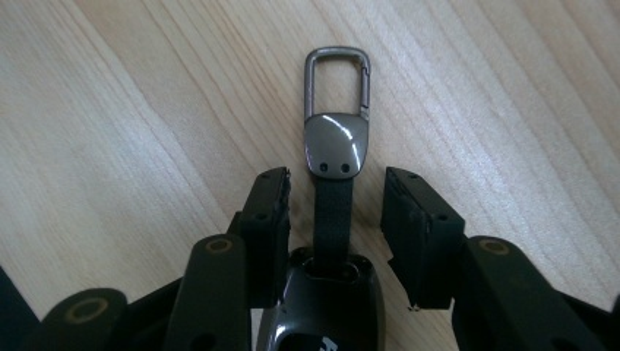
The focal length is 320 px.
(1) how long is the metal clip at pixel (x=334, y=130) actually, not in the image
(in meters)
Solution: 0.042 m
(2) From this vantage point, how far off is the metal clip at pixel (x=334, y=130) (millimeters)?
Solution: 100 mm
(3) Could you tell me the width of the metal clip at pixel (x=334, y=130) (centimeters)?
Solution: 2.0 cm
